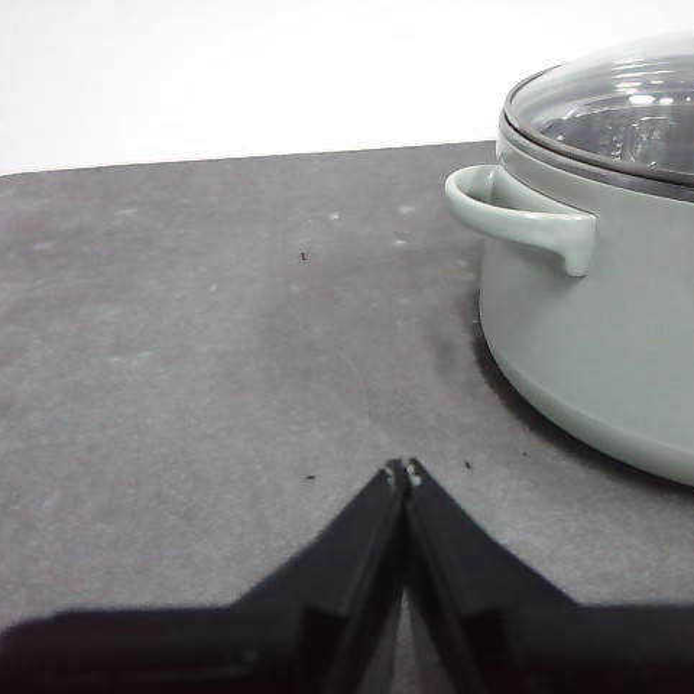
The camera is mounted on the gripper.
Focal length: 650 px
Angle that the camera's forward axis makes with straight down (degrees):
58
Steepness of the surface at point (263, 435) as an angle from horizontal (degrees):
0
